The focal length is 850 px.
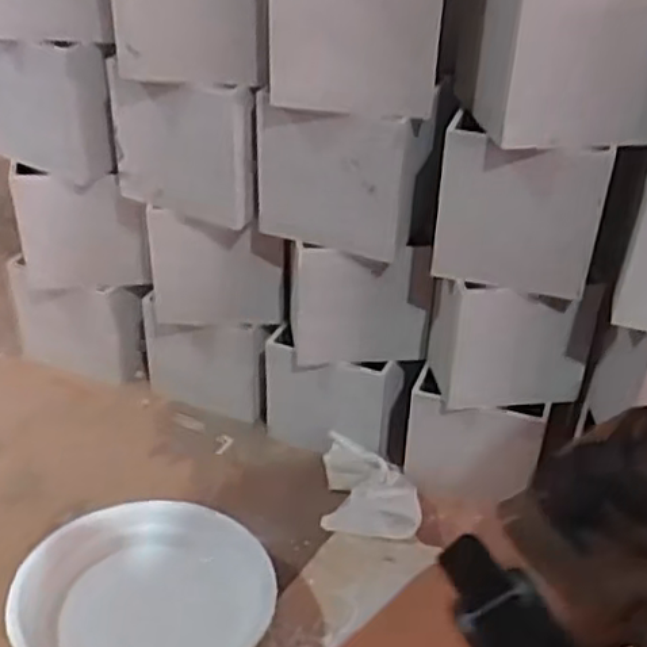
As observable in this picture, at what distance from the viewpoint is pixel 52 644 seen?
54.8 centimetres

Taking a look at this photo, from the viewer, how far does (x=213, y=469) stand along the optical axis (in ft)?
2.522

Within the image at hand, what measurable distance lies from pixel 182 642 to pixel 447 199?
0.360m

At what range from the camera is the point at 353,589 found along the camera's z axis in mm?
638

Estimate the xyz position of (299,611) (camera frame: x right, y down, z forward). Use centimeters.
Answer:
(-1.8, 21.7, 62.2)

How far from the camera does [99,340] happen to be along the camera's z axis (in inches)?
34.14

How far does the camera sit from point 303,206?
2.166 ft

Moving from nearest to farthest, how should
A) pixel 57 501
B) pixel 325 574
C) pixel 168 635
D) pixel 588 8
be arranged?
pixel 588 8 < pixel 168 635 < pixel 325 574 < pixel 57 501

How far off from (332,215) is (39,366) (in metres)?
0.393

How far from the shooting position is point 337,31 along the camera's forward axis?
1.915ft

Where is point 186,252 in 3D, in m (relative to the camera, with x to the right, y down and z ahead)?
(-0.115, -0.058, 0.744)

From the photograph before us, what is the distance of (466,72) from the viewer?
2.120 ft

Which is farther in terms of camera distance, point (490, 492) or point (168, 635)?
point (490, 492)

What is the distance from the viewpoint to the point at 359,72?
596 mm

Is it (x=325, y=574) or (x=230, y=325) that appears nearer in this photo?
(x=325, y=574)

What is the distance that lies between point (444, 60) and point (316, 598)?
0.419 m

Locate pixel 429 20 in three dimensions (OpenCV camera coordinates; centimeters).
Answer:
(7.0, -19.2, 57.4)

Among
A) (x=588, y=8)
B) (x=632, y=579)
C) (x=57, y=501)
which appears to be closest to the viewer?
(x=632, y=579)

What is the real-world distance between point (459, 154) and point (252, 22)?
0.179 metres

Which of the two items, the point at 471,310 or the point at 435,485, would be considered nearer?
the point at 471,310

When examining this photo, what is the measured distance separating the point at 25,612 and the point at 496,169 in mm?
432

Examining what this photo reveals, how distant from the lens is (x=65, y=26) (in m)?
0.698

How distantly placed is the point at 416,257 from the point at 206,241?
0.593 ft
